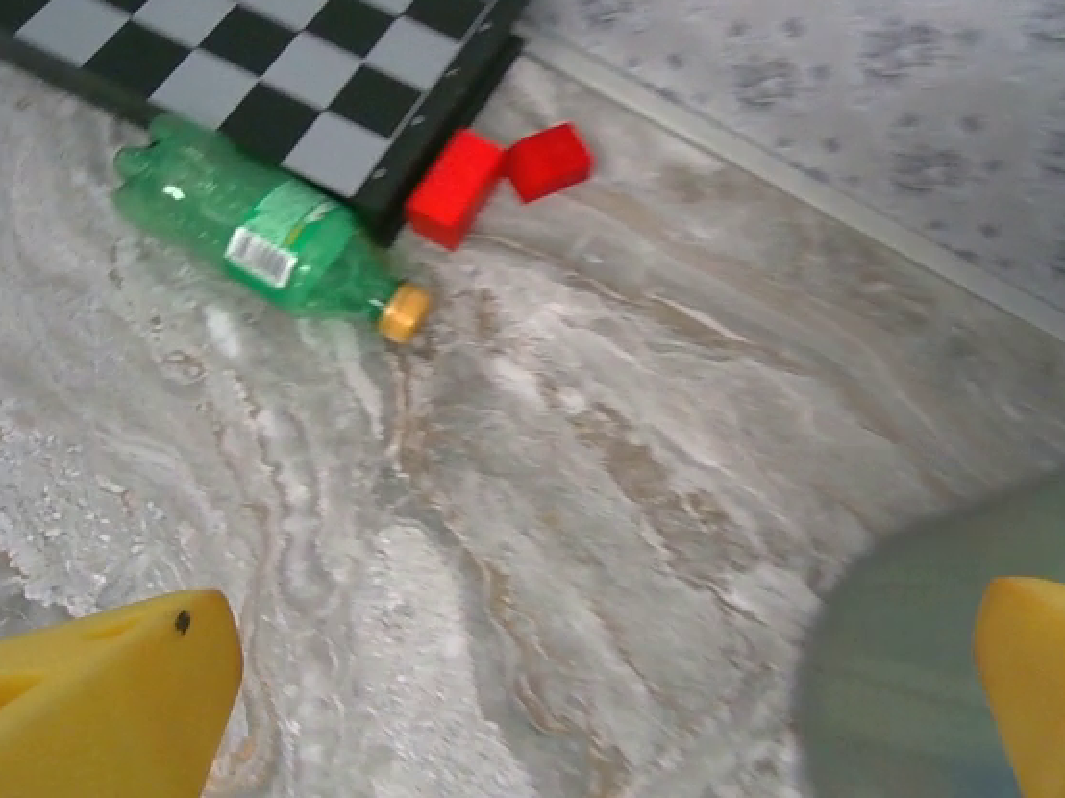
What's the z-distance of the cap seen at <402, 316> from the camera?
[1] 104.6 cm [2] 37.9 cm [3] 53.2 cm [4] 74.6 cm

2

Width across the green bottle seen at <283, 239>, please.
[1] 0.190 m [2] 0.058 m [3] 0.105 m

2

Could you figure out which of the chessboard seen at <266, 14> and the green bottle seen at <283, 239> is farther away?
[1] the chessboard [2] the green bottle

1

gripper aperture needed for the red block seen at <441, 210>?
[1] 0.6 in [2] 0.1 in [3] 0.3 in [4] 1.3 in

4

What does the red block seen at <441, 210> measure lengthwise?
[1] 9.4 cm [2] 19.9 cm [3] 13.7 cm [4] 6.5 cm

4

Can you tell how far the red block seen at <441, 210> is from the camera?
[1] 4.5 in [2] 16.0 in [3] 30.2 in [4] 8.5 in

2

